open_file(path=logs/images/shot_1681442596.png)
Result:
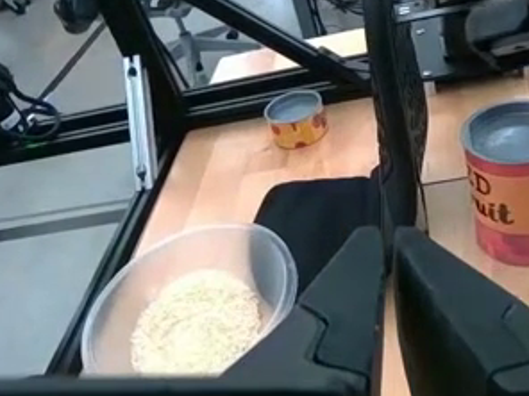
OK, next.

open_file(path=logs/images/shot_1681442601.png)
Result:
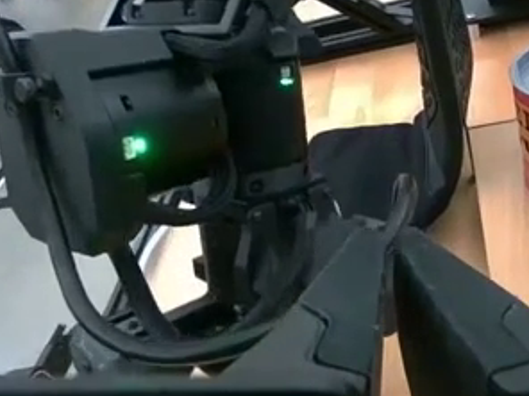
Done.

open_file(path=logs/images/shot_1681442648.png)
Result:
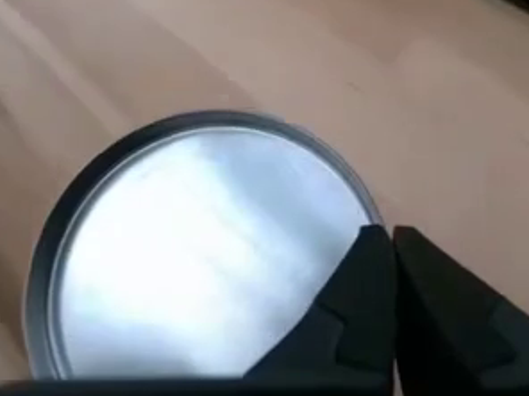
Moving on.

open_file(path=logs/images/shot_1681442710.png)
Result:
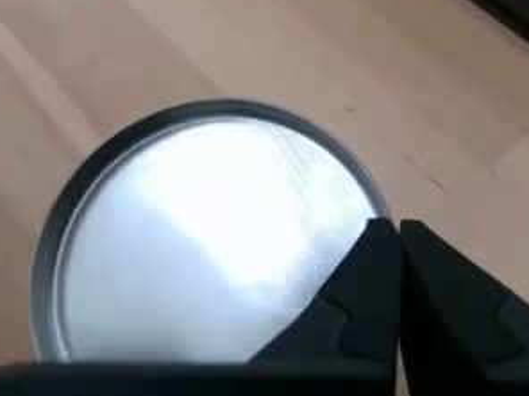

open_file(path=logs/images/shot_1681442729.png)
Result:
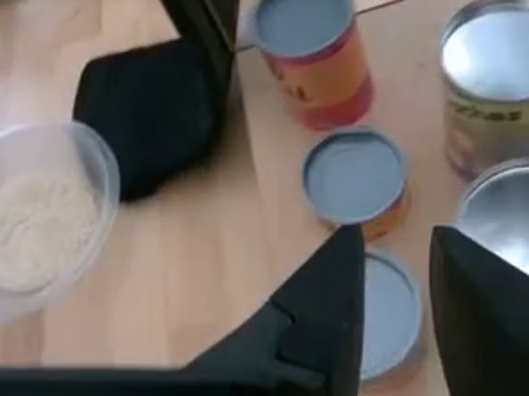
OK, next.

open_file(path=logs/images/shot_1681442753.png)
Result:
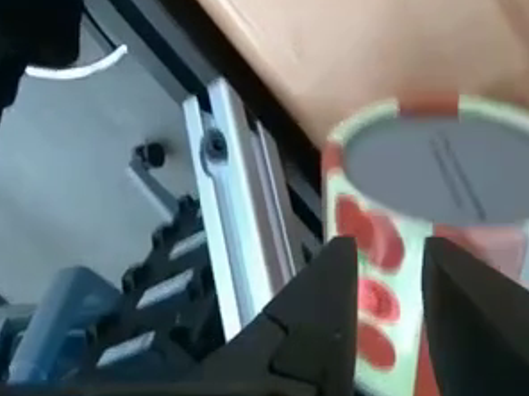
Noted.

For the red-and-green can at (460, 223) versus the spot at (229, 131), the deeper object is the spot at (229, 131).
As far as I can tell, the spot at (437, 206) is 0.121 m from the camera.
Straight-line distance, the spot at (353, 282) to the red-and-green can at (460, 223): 0.043 m.
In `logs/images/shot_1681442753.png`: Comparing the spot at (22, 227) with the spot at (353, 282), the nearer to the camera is the spot at (353, 282).
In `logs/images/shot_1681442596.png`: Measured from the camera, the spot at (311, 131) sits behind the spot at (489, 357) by 0.551 m.
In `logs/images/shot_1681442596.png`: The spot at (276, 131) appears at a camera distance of 0.625 m.
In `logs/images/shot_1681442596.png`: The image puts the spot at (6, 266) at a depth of 2.165 m.
